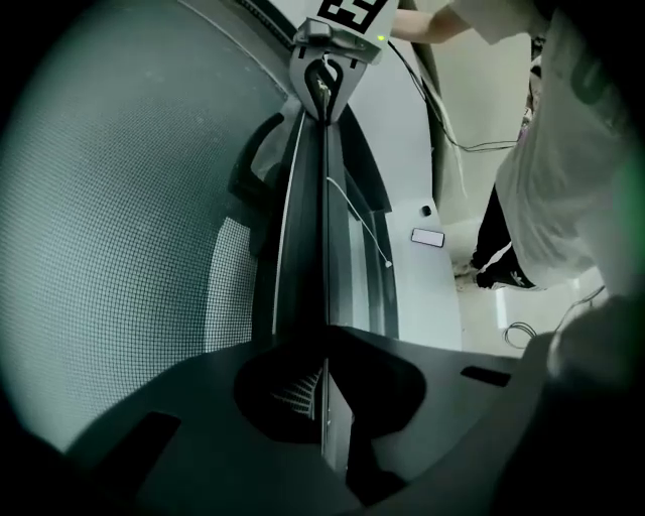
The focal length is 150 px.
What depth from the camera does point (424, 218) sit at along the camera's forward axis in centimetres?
72.5

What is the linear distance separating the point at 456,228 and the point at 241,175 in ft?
4.21

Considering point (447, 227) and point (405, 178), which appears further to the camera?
point (447, 227)

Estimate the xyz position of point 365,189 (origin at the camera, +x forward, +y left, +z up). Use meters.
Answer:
(0.701, -0.212, 0.325)

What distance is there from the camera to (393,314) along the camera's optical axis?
654mm

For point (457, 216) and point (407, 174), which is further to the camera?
point (457, 216)

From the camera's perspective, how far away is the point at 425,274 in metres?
0.66

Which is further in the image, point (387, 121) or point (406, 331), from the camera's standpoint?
point (406, 331)

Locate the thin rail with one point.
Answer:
[326, 251]

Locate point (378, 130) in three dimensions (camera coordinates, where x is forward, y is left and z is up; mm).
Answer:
(448, -206, 462)

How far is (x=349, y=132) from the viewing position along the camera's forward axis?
42.9cm

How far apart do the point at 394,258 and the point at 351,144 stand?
57.8 centimetres

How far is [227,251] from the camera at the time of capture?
0.431ft

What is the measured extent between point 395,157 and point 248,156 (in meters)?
0.67

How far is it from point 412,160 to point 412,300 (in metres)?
0.66

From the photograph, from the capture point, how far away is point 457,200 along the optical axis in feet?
2.24

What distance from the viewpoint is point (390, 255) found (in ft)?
2.54

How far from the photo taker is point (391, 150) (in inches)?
20.88
